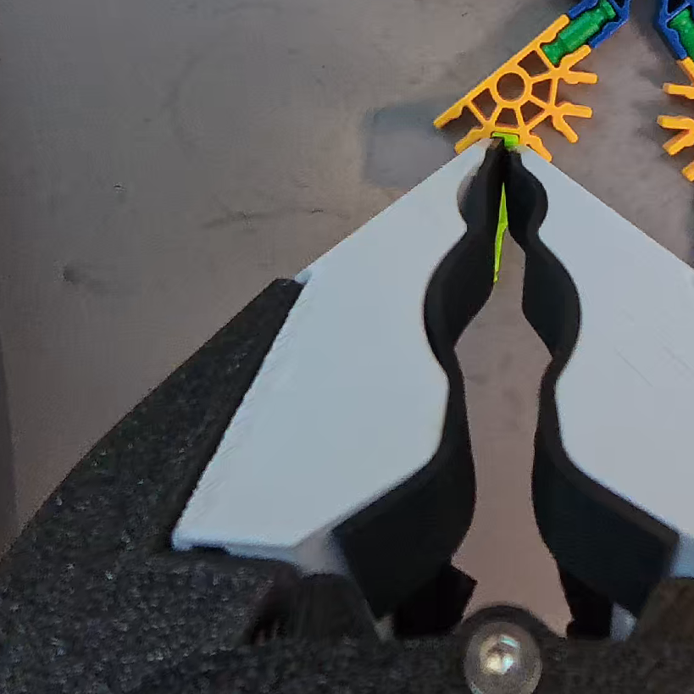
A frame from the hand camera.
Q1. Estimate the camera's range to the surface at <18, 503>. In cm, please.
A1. 22.4

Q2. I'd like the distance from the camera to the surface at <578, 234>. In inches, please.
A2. 3.9

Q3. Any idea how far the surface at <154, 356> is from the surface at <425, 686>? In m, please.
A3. 0.151

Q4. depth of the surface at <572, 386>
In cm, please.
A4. 7.8

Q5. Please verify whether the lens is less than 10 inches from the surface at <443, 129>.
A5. Yes.

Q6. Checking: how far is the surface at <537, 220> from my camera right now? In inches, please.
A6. 4.2

